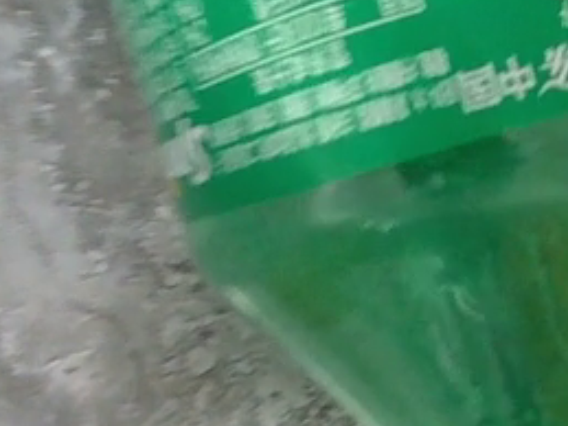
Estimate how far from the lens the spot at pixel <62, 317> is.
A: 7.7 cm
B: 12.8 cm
B
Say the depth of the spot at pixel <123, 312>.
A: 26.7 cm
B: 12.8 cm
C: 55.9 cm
B
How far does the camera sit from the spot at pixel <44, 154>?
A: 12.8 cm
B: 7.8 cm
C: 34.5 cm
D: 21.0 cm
A
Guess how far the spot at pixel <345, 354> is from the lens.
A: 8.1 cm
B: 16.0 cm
A
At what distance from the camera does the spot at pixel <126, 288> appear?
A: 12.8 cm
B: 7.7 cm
A
